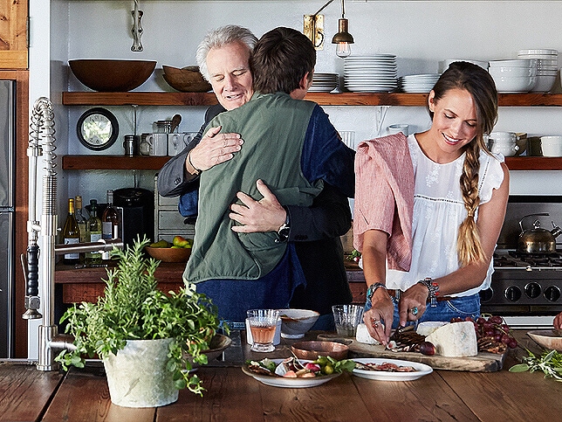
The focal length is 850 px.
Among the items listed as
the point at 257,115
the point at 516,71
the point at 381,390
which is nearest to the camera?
the point at 381,390

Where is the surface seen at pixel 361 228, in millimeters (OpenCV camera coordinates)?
(231, 50, 2444)

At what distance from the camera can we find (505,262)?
13.0 feet

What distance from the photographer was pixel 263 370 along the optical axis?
6.16 feet

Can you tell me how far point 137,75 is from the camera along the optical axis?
4.16 m

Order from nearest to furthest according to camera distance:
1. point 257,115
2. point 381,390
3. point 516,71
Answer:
point 381,390 < point 257,115 < point 516,71

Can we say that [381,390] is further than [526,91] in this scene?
No

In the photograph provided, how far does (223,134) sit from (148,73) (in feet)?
6.33

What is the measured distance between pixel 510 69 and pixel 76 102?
6.93 feet

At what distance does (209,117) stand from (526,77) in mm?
1968

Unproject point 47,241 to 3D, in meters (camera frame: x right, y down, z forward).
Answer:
(-0.54, 0.07, 1.98)

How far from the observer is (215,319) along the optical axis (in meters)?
1.76

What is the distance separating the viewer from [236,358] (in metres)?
2.05

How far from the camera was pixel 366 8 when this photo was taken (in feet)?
14.6

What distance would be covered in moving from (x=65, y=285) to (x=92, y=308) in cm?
216

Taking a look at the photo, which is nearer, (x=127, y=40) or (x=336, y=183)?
(x=336, y=183)

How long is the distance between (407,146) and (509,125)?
2.24 meters

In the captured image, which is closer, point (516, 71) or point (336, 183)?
point (336, 183)

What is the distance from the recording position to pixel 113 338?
1.65m

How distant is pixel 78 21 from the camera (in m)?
4.36

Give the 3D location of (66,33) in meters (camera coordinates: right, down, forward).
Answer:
(-1.09, -0.90, 4.31)

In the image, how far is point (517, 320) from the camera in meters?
3.86

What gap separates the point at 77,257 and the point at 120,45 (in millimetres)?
1149
